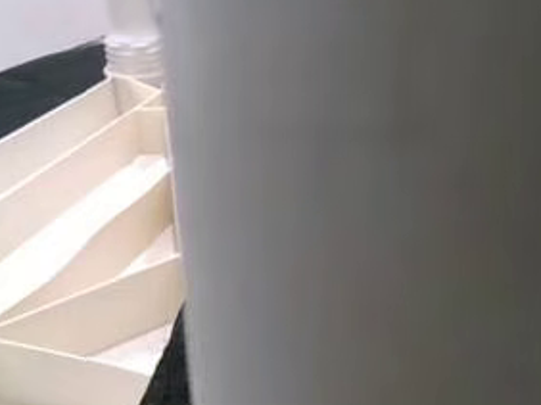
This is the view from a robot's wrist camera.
Operator: Which is nearer in depth, the spot at 16,367 or the spot at 311,250?
Options: the spot at 16,367 | the spot at 311,250
Robot: the spot at 311,250
Operator: Figure out the depth difference between the spot at 137,313 and the closer spot at 378,233
Options: 77.7cm | 21.6cm | 41.0cm
Robot: 21.6cm
Operator: Of the spot at 208,135 and the spot at 73,373, which lies nearer to the camera?
Options: the spot at 73,373 | the spot at 208,135
Robot: the spot at 208,135
